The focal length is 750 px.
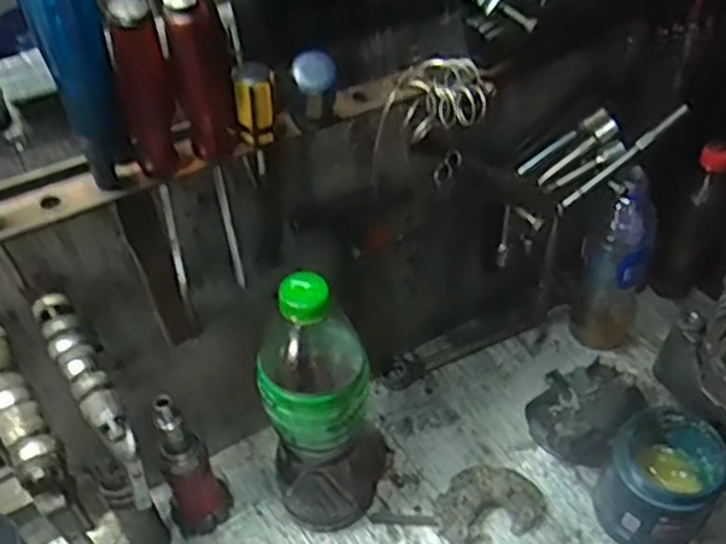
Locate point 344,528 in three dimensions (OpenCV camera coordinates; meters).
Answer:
(-0.016, 0.226, 0.651)

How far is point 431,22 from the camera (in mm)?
523

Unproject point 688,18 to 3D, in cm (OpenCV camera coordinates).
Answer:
(28.1, -21.8, 64.3)

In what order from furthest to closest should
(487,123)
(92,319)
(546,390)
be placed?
(546,390) > (487,123) > (92,319)

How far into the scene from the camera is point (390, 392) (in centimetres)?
76.0

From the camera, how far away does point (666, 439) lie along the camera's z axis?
25.69 inches

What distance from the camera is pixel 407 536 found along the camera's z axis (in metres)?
0.648

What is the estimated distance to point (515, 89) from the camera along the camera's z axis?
1.981 ft

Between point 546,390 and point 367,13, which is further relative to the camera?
point 546,390

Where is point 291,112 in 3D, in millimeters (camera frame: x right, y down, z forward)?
(-42, -95, 469)

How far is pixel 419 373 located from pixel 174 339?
309mm

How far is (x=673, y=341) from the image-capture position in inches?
25.59

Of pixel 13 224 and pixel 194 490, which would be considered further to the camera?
pixel 194 490

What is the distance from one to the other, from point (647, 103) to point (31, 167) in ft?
1.643

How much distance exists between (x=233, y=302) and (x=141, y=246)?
118 millimetres

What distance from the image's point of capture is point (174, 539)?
654 mm

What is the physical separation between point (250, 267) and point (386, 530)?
265 mm

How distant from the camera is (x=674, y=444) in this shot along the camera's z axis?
0.651 m

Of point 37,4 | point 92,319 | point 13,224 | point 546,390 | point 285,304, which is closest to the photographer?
point 37,4

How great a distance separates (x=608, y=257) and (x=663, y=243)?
0.168 meters

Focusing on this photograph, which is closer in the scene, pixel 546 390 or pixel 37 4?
pixel 37 4

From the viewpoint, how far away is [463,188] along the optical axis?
611 mm

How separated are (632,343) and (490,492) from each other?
27.6cm
